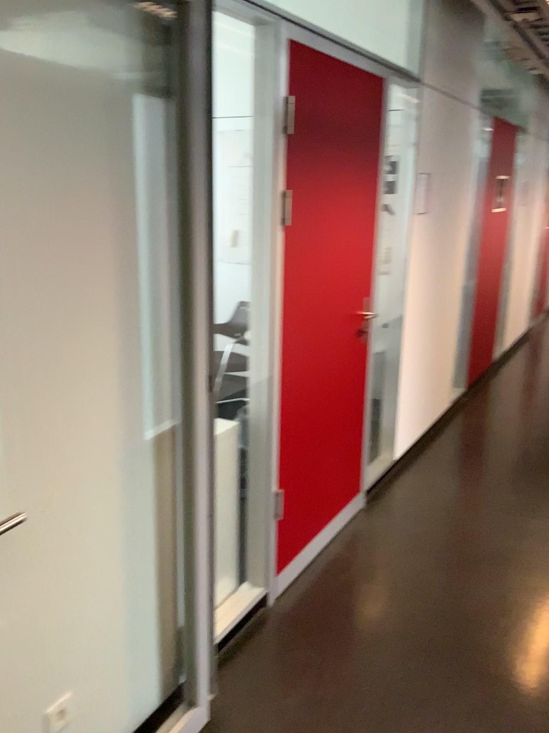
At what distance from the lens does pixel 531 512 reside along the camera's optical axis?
137 inches

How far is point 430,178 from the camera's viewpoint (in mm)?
3883

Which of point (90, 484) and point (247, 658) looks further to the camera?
point (247, 658)

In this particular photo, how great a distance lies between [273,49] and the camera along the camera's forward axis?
2.18 meters

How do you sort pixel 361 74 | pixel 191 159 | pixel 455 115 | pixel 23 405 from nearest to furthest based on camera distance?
pixel 23 405 → pixel 191 159 → pixel 361 74 → pixel 455 115

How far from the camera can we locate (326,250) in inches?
105

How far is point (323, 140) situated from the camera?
2.52 metres

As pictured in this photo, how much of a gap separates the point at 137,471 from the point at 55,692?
0.57 m

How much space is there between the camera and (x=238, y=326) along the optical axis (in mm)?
2083

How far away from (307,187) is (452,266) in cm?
233

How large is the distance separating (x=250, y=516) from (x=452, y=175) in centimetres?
295

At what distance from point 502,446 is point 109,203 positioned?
11.3 ft

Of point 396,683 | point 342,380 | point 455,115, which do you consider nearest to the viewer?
point 396,683

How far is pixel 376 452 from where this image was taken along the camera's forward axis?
3.65 metres

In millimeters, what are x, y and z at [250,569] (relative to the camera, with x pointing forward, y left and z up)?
(2614, 91, -785)

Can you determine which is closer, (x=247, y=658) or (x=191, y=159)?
(x=191, y=159)

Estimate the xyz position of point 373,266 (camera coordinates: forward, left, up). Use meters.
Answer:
(3.53, -0.52, 0.52)

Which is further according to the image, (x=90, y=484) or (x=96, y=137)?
(x=90, y=484)

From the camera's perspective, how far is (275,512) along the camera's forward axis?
2.68m

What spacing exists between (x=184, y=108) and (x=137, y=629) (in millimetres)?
1458

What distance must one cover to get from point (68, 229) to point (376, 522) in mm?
2392

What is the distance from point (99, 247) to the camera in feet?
5.25

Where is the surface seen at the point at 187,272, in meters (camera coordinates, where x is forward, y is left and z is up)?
(1.88, 0.24, 0.26)
